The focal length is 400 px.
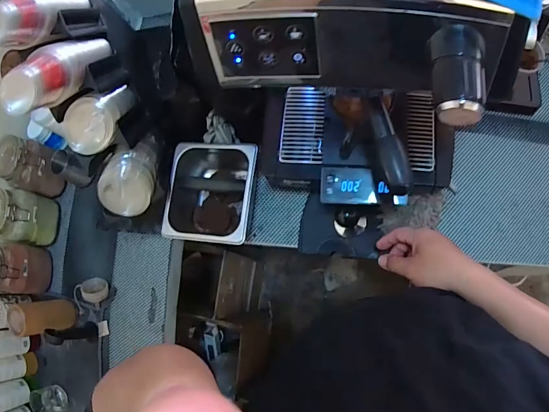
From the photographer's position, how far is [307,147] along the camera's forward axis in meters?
0.634

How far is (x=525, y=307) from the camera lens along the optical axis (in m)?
0.402

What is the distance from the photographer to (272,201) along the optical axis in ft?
2.513

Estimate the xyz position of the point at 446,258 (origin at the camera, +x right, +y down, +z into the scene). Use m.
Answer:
(0.229, 0.069, 0.492)

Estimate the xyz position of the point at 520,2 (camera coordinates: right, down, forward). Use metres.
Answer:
(0.177, -0.162, 0.230)

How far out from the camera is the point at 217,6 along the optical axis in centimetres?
30.7

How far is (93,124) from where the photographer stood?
60.1 cm

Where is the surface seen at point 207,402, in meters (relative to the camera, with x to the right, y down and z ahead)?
(-0.033, 0.087, 0.162)

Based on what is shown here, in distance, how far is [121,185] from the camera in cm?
62.2

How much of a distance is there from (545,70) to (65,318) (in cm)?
114.0

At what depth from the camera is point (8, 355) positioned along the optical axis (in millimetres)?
712

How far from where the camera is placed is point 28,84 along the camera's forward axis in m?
0.407

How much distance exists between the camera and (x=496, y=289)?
1.438 feet

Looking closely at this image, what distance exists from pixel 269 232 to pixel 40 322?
49.7 centimetres
